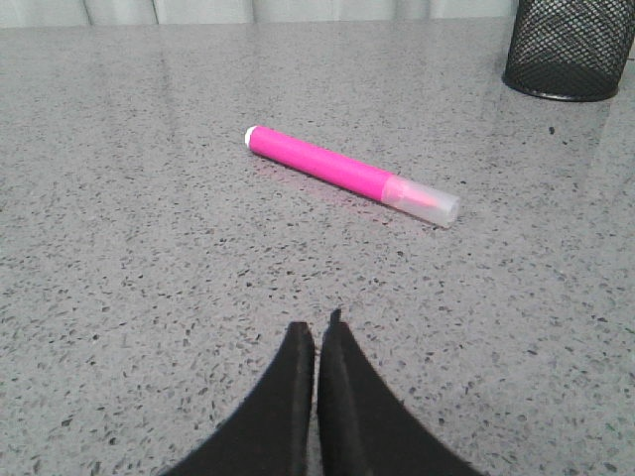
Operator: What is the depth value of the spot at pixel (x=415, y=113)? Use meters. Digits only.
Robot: 0.340
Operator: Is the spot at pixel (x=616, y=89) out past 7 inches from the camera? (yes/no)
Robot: yes
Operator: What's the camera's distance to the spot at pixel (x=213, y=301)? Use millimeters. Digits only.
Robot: 192
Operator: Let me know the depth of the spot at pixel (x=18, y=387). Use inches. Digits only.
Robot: 6.3
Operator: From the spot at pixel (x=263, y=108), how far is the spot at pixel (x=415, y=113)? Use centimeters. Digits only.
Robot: 10.7
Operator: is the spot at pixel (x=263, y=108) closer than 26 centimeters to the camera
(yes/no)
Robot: no
